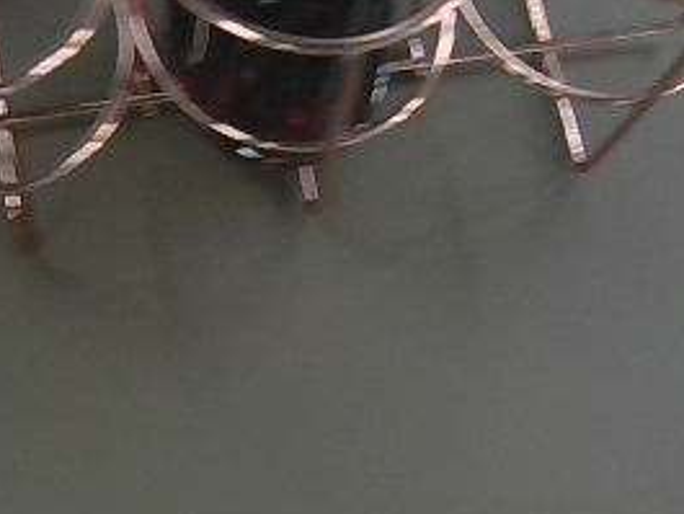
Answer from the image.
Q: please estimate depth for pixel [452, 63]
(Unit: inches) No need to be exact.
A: 15 inches
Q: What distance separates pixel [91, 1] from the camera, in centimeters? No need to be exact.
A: 35 centimeters
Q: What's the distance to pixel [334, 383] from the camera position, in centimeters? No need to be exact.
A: 35 centimeters
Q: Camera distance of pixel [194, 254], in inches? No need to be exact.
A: 14 inches
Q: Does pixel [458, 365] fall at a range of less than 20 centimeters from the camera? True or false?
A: false
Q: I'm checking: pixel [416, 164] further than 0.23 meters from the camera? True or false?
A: true
